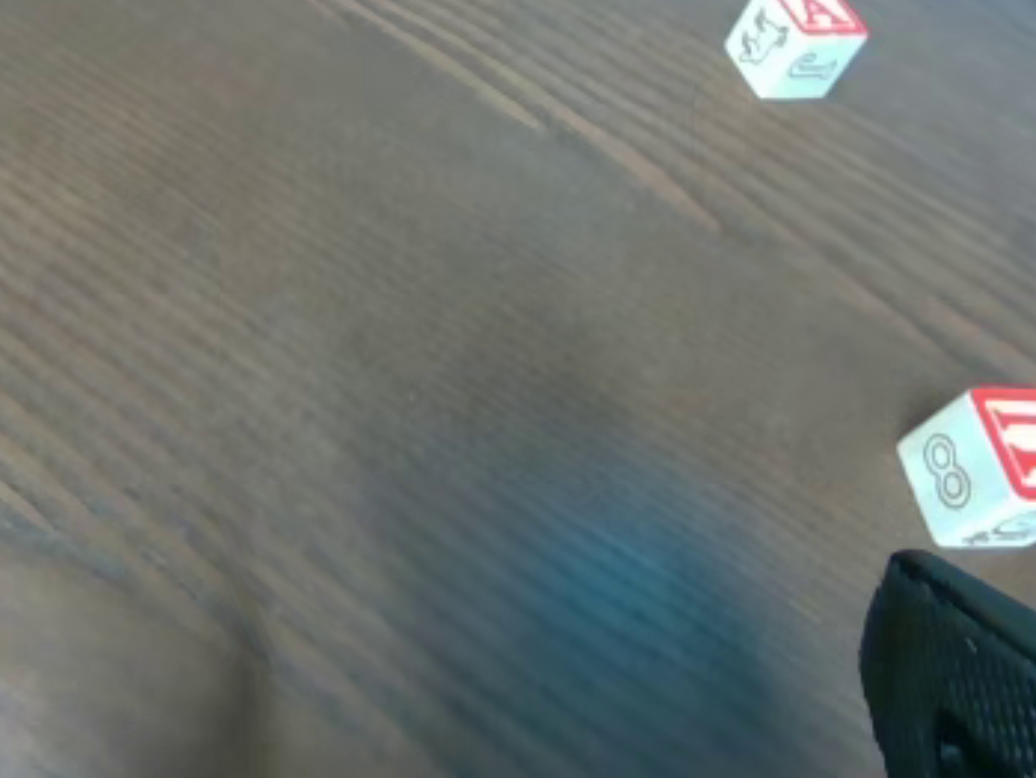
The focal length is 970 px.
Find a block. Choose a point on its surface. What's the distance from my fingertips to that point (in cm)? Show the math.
Where the fingertips would meet: at (407, 601), depth ≈ 9.5 cm
Block: at (998, 461), depth ≈ 23.1 cm
Forward = object depth - fingertip depth = 23.1 - 9.5 = 13.6 cm
Right of the fingertips ≈ 14.1 cm
Down from the fingertips ≈ 1.5 cm
Total distance = √(forward² + right² + down²) = √(13.6² + 14.1² + 1.5²) = 19.6 cm
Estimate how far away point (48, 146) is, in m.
0.256
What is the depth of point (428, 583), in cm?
20.9
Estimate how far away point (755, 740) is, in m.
0.204
